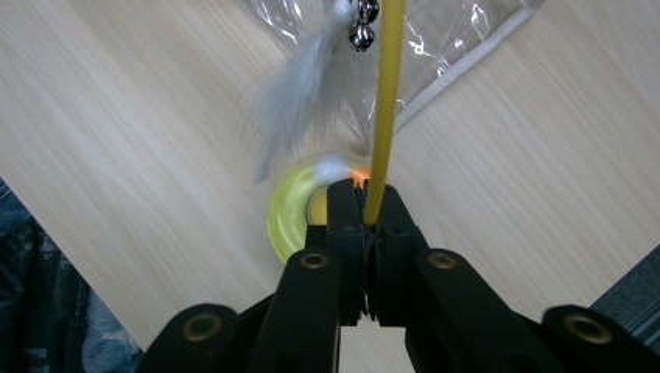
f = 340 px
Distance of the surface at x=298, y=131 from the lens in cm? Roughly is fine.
The surface at x=298, y=131 sits about 29 centimetres away.
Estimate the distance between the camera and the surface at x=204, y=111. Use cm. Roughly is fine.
The camera is 29 centimetres from the surface at x=204, y=111.
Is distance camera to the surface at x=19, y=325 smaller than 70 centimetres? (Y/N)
Y.
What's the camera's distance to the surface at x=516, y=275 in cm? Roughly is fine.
Approximately 29 centimetres.
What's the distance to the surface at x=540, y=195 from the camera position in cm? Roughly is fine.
Roughly 30 centimetres from the viewpoint.
